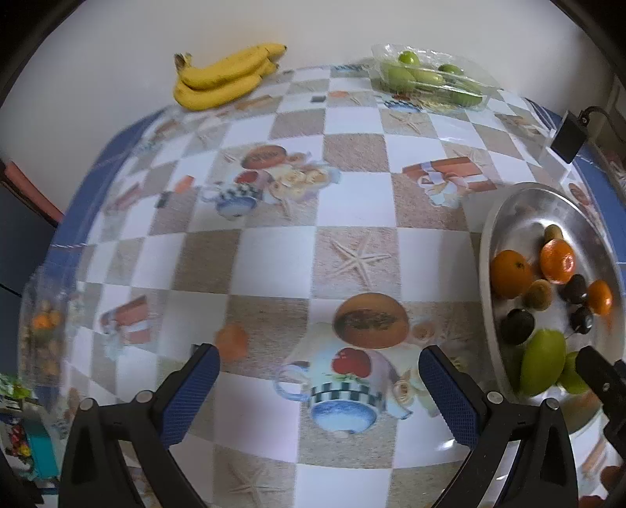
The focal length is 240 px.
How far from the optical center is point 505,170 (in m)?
0.190

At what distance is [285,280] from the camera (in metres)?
0.179

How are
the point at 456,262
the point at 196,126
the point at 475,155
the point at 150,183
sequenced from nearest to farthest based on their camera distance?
the point at 456,262 < the point at 475,155 < the point at 150,183 < the point at 196,126

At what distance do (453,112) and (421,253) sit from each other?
239mm

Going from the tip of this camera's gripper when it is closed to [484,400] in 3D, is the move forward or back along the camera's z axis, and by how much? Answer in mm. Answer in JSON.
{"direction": "back", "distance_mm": 71}

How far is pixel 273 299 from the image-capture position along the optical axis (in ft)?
0.571

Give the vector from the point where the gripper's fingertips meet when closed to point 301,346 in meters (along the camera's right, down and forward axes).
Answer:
(-0.011, 0.014, 0.028)

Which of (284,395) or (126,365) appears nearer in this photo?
(284,395)

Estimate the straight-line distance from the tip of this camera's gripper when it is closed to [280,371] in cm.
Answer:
4.5

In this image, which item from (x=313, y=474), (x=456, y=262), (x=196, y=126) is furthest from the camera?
(x=196, y=126)

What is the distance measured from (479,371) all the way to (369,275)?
0.361 ft

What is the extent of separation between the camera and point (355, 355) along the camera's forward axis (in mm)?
151

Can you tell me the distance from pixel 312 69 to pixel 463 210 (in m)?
0.375

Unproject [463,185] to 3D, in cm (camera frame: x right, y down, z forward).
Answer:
(14.0, -8.6, 18.8)

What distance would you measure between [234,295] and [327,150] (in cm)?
16.7

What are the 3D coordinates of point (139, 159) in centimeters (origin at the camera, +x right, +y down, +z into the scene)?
(-30.9, -20.1, 29.5)

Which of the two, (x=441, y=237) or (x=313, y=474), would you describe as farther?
(x=441, y=237)

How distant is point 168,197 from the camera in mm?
237

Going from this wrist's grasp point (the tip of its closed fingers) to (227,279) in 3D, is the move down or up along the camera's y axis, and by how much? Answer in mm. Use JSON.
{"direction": "up", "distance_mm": 31}

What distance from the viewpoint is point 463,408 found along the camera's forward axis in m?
0.062

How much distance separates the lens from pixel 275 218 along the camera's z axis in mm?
201

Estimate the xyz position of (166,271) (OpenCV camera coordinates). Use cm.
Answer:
(-14.4, -0.4, 19.9)

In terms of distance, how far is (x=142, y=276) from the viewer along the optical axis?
0.202 meters

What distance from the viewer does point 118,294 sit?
0.200m

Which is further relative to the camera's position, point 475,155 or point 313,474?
point 475,155

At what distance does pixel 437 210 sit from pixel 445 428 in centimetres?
17.2

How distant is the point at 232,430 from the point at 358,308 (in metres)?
0.130
